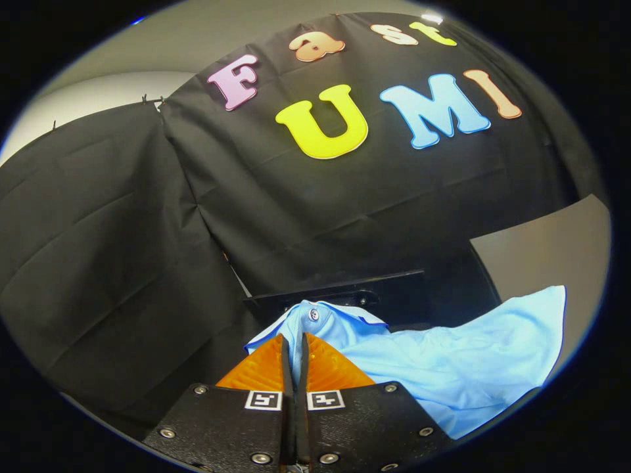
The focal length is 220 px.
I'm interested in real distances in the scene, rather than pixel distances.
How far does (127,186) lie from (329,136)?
829 mm

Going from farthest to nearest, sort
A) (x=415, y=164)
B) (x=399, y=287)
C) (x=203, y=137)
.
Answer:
(x=203, y=137)
(x=415, y=164)
(x=399, y=287)

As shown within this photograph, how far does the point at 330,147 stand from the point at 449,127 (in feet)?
1.571

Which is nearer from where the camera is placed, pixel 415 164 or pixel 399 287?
pixel 399 287

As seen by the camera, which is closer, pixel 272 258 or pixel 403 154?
pixel 403 154

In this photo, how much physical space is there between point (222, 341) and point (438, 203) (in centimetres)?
102.1

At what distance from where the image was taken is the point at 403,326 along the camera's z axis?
1.080 ft

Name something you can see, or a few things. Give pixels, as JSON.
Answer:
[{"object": "pale wall", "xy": [103, 92]}, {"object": "light blue shirt", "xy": [451, 368]}]

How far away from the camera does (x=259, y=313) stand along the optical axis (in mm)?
428

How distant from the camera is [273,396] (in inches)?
2.37

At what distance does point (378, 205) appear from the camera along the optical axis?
78.1 cm

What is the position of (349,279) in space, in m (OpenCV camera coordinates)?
(0.147, 0.210, 0.901)

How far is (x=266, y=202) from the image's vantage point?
0.829 metres

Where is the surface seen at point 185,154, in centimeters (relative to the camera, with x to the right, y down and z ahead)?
(-57.9, -43.6, 77.9)

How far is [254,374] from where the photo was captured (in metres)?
0.081

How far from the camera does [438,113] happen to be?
56.6 centimetres

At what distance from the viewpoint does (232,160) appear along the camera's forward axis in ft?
2.587

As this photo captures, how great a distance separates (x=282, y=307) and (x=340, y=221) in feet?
1.688
